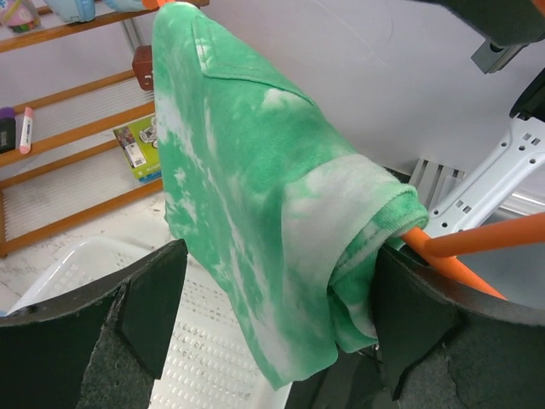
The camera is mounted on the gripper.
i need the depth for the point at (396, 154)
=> 0.700 m
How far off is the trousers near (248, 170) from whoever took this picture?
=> 0.148 m
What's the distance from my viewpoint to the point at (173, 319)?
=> 0.130 m
